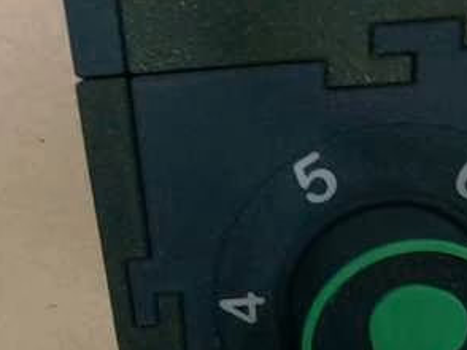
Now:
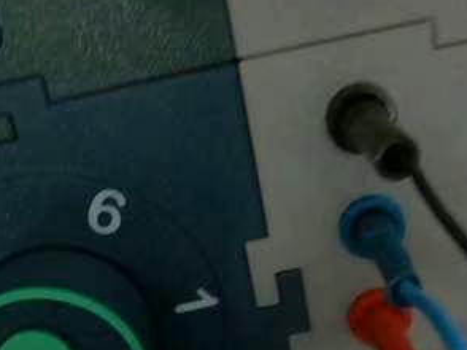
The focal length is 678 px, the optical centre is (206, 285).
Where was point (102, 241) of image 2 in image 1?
[463, 205]
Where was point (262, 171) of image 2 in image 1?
out of view
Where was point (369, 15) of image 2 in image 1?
out of view
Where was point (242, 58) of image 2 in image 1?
out of view
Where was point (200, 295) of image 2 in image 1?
out of view
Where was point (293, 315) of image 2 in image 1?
out of view
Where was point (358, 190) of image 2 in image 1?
out of view
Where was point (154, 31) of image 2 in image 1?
out of view
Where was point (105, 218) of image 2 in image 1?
out of view
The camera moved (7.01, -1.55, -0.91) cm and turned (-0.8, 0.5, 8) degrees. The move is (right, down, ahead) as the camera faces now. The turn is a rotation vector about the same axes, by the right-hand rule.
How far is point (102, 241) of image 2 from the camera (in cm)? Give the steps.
In image 1: (463, 205)
Lens distortion: small
With the camera's turn undone = (463, 205) rotated by (0.8, -0.5, -8) degrees = (443, 161)
Disparity in x = 443 − 102 = 341 px
Pixels from centre = 443 − 206 = 237 px
Depth = (focal length × move right − pixels from centre × move ahead) ÷ disparity = (678 × 7.01 − 237 × (-0.91)) ÷ 341 = (4752.78 − (-215.67)) ÷ 341 = 4968.45 ÷ 341 = 14.6 cm
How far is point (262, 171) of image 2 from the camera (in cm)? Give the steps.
In image 1: out of view, so can't triangulate
Depth ≈ 13.9 cm
